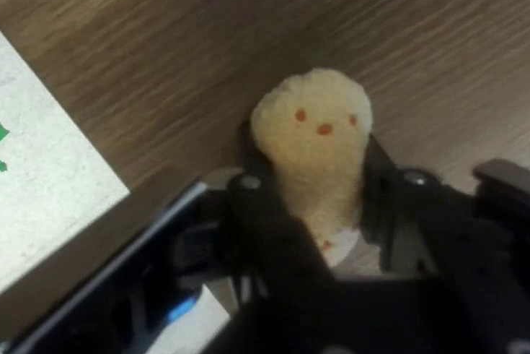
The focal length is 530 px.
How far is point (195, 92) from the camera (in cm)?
17.2
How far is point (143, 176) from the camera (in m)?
0.180
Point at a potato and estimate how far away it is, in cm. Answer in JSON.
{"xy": [315, 150], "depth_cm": 15.1}
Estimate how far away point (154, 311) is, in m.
0.119
